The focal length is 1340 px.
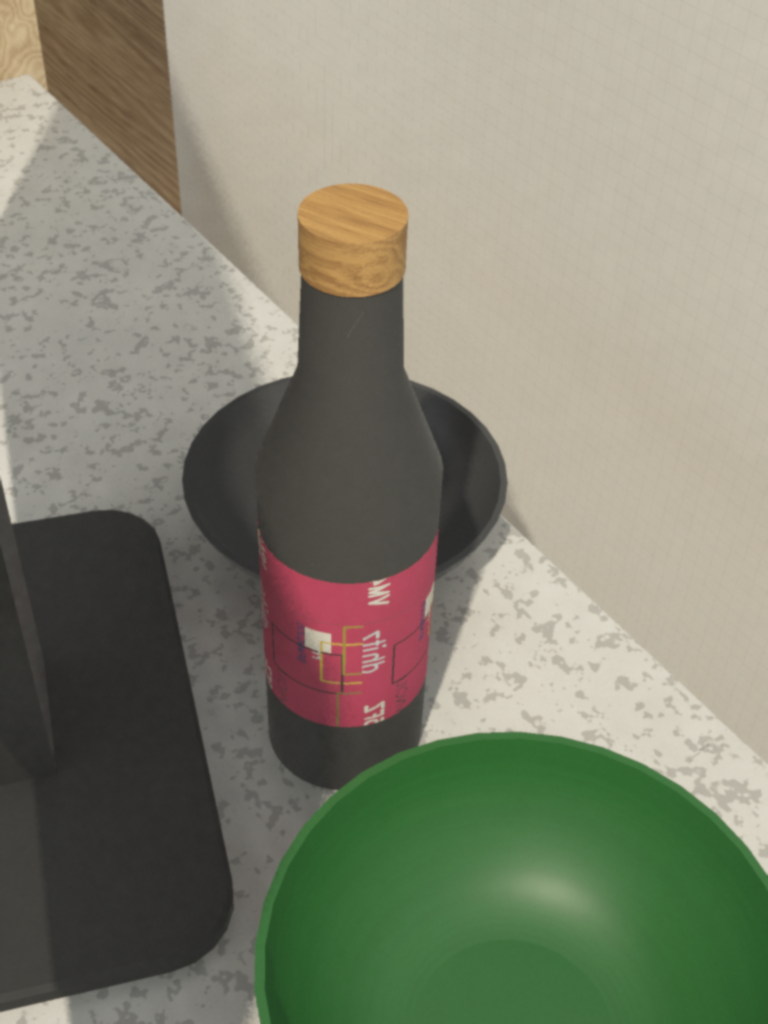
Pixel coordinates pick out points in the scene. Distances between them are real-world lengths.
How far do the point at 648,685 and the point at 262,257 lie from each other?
0.541 metres

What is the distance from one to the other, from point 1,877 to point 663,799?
0.228 meters

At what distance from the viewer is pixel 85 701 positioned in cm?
51.7

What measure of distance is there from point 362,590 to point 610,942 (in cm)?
15.0

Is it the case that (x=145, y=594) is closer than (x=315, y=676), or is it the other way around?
(x=315, y=676)

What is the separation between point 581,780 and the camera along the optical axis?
1.507 feet

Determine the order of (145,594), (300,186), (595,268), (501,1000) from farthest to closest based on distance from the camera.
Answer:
(300,186)
(595,268)
(145,594)
(501,1000)

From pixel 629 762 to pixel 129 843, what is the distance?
17.7 centimetres

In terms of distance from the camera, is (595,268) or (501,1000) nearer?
(501,1000)

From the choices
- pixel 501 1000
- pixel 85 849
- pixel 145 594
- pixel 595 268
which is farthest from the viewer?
pixel 595 268

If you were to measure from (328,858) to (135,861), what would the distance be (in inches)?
2.96

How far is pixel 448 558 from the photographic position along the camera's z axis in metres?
0.567

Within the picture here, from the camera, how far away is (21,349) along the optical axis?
0.687 meters

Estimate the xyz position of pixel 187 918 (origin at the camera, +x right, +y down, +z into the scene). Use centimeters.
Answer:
(-6.6, 13.7, 45.3)

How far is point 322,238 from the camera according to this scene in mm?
353

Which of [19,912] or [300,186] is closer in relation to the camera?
[19,912]

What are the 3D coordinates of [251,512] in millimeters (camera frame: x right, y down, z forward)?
(-59, 0, 596)

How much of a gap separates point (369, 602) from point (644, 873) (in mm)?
134

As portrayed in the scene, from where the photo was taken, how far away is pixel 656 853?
17.82 inches

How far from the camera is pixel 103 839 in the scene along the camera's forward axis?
1.555 ft

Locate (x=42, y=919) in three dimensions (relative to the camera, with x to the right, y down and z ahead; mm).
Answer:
(-115, 137, 452)

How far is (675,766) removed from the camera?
515mm

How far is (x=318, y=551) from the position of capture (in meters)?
0.414
